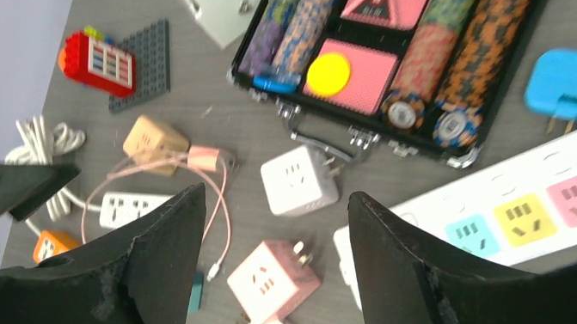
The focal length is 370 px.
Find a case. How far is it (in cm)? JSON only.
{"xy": [419, 28], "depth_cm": 35.6}
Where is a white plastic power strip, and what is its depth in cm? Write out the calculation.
Position in the image: (558, 197)
Opposite edges: (517, 156), (556, 251)
Size in the image = sqrt((556 - 517)^2 + (251 - 156)^2) = 103 px
Physical size ≈ 7.7 cm
Distance from the camera = focal length * physical size / size in the image = 370 * 7.7 / 103 = 27.7 cm
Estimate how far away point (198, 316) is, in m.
0.457
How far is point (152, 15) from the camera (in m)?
0.624
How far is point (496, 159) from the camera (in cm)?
33.8
